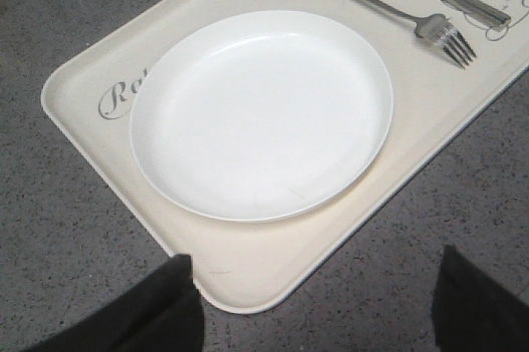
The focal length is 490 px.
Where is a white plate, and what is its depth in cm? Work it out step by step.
Position in the image: (262, 114)
Edges: (130, 116), (390, 116)
Size in pixels = 390 - 130 = 260 px
Physical size: about 18.6 cm
Distance = focal length * physical size / size in pixels = 490 * 18.6 / 260 = 35.1 cm
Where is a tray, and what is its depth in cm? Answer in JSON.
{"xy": [251, 265], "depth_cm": 30.5}
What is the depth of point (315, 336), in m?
0.279
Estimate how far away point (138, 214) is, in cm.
32.2
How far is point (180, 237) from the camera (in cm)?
31.9
